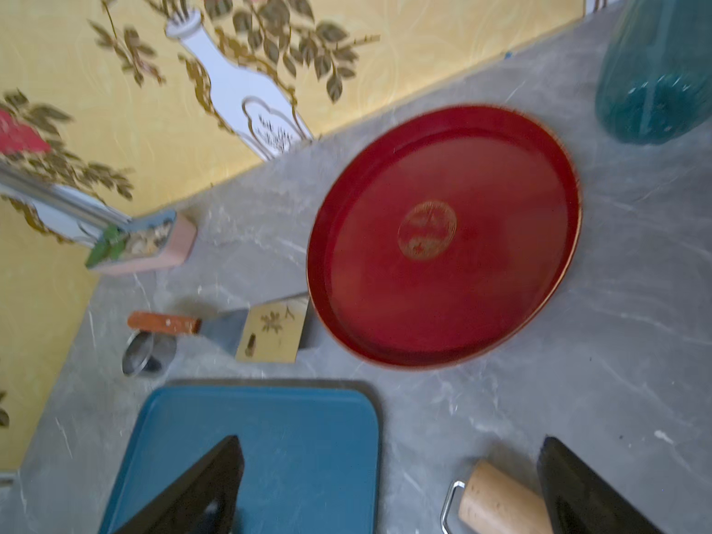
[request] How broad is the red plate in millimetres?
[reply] 296 mm
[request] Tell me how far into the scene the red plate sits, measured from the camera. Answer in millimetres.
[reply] 346 mm
